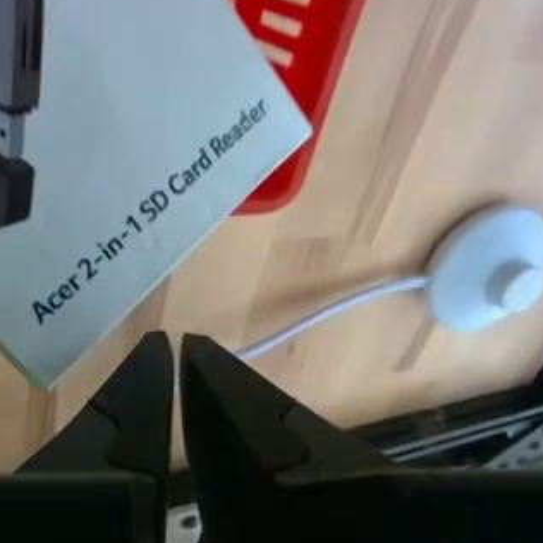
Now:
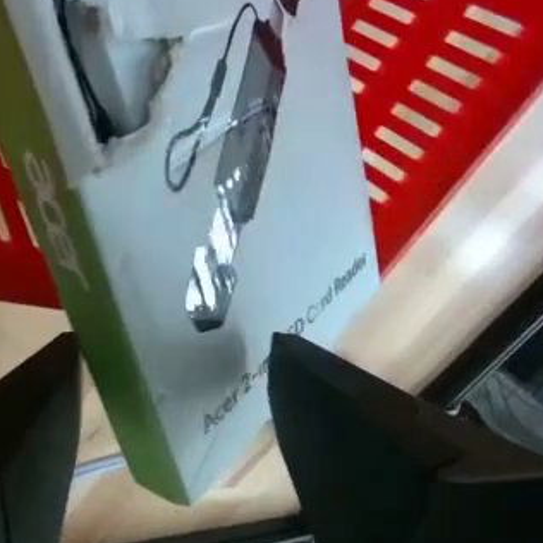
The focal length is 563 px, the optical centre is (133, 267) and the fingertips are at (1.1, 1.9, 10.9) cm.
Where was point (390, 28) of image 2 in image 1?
out of view
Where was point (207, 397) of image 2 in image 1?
[35, 289]
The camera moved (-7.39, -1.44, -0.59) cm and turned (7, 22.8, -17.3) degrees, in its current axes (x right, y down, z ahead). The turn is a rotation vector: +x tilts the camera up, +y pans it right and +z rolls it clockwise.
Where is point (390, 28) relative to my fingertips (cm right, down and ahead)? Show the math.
In image 1: out of view, so can't triangulate
Depth by eye ≈ 15.9 cm
Right of the camera ≈ 7.4 cm
Down from the camera ≈ -6.8 cm
Offset = (right, down, depth) − fingertips = (7.4, -6.8, 15.9) − (1.1, 1.9, 10.9) = (6.3, -8.7, 5.0) cm
Between the fingers? no
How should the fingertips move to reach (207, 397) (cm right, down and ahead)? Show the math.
In image 1: (35, 289)
Lens distortion: small
With the camera's turn undone = (35, 289) rotated by (-7, -22.8, 17.3) degrees = (-241, 294)
Parallax in x = -241 − 207 = -448 px
Pixels from centre = -241 − 133 = -374 px
Depth = (focal length × move right − pixels from centre × move ahead) / parallax = (563 × (-7.39) − (-374) × (-0.59)) / (-448) = (-4160.57 − 220.66) / (-448) = -4381.23 / (-448) = 9.8 cm
Right of the camera = (x − centre x) × depth / focal length = (207 − 133) × 9.8 / 563 = 1.3 cm
Down from the camera = (y − centre y) × depth / focal length = (397 − 267) × 9.8 / 563 = 2.3 cm
Offset = (right, down, depth) − fingertips = (1.3, 2.3, 9.8) − (1.1, 1.9, 10.9) = (0.2, 0.4, -1.1) cm
Between the fingers? yes
